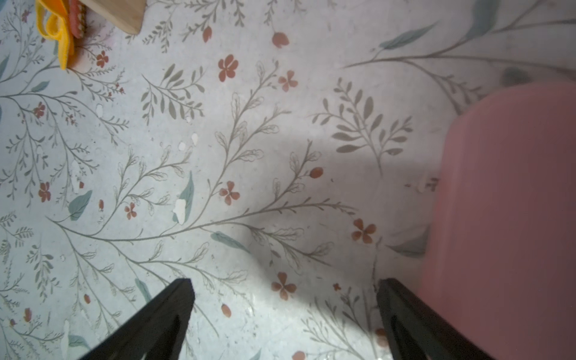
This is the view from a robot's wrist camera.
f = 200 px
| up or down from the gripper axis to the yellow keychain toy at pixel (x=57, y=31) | up |
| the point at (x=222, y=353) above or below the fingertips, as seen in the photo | below |
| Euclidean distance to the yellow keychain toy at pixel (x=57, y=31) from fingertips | 27.8 cm |
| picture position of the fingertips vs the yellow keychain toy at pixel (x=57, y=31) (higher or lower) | lower |
